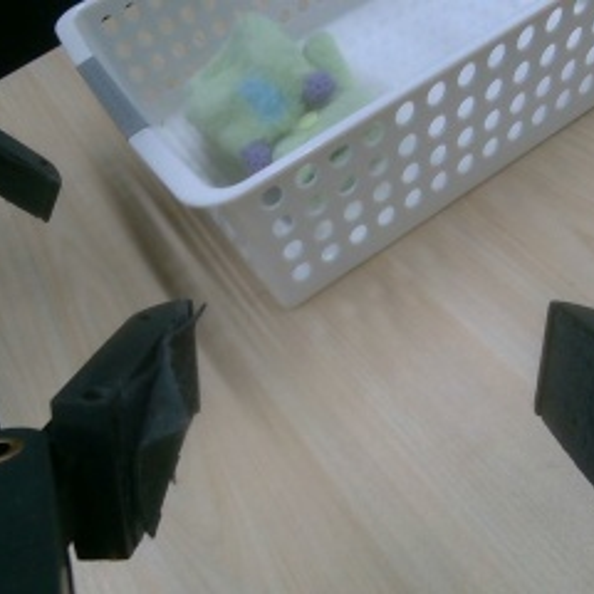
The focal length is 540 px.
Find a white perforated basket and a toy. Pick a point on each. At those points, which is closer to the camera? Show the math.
White perforated basket: pixel (481, 70), depth ≈ 20.5 cm
Toy: pixel (273, 92), depth ≈ 26.1 cm
Comparison: 20.5 < 26.1
Answer: white perforated basket
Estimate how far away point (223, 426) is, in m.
0.223
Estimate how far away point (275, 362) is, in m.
0.235
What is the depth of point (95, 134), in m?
0.368
